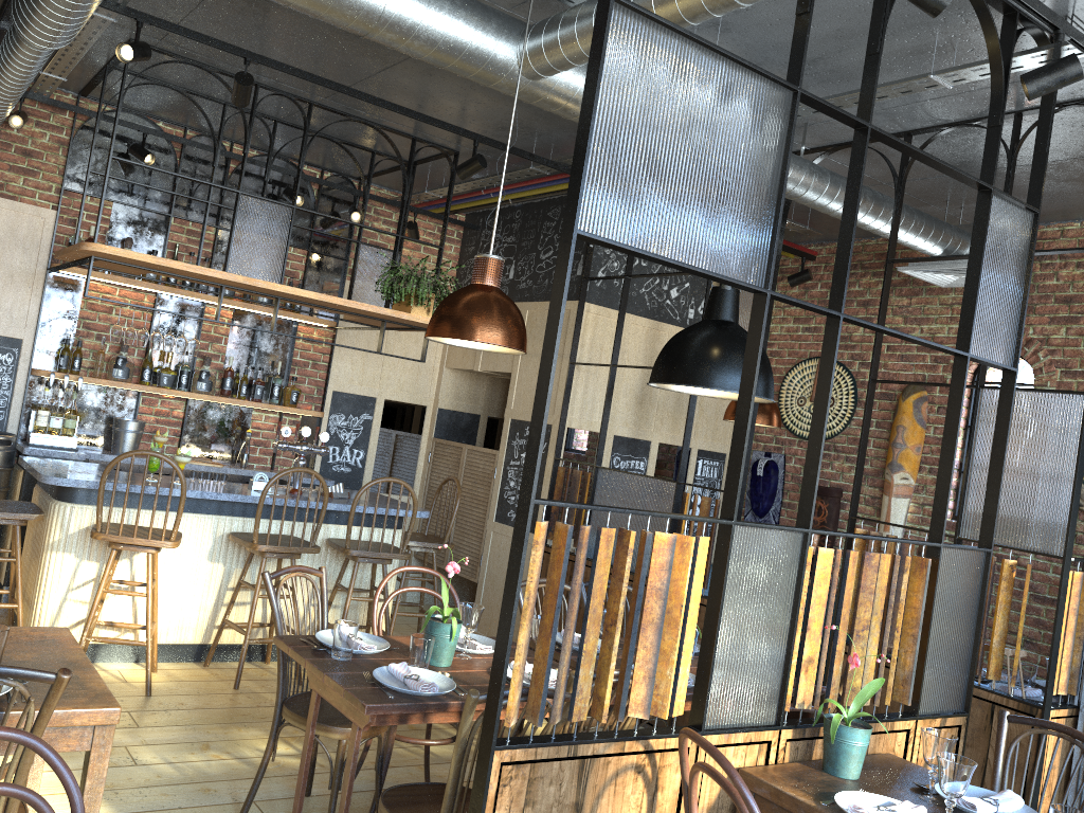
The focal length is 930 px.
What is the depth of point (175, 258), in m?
6.54
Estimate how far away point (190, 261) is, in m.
6.61
